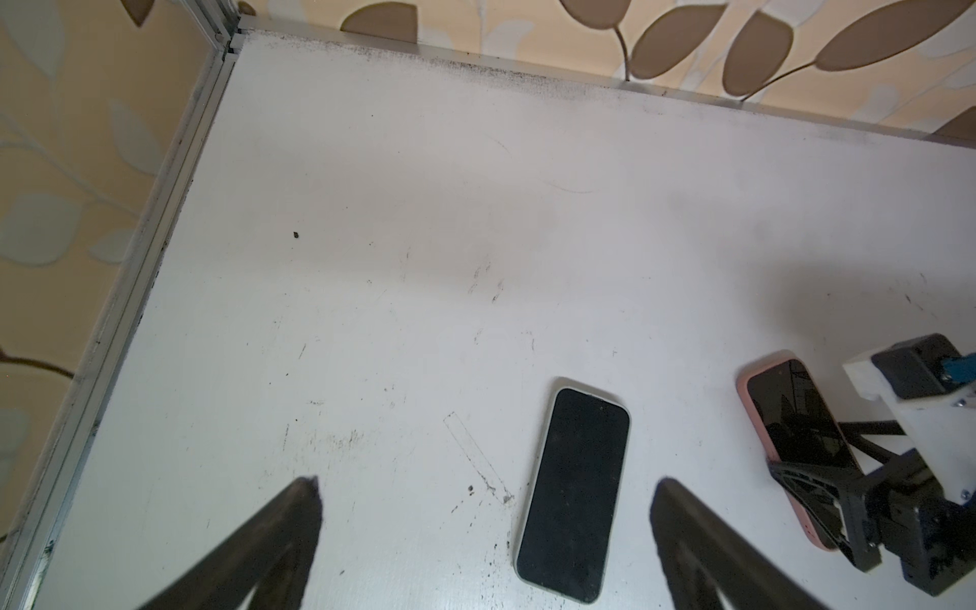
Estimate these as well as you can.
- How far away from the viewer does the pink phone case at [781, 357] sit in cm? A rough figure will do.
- 35 cm
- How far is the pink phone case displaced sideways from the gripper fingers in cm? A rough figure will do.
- Right 30 cm
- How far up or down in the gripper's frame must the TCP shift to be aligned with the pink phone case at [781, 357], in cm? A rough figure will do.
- Down 11 cm
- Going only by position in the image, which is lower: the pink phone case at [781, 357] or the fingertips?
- The fingertips
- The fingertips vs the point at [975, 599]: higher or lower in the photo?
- Higher
